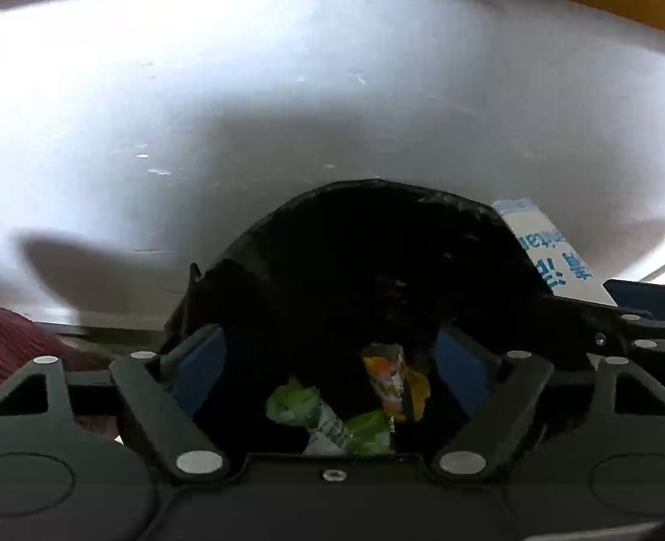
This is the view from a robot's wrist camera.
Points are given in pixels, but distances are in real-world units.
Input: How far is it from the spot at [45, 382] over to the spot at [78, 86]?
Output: A straight line from the spot at [45, 382] to the spot at [78, 86] would be 19.3 centimetres long.
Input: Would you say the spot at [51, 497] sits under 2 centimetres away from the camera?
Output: No
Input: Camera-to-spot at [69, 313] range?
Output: The distance from the camera to the spot at [69, 313] is 52.5 centimetres.
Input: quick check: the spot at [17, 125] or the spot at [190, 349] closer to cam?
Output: In this photo, of the spot at [17, 125] and the spot at [190, 349], the one closer to the camera is the spot at [190, 349].
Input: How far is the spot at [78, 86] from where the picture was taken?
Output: From where the picture was taken, the spot at [78, 86] is about 20.3 centimetres away.
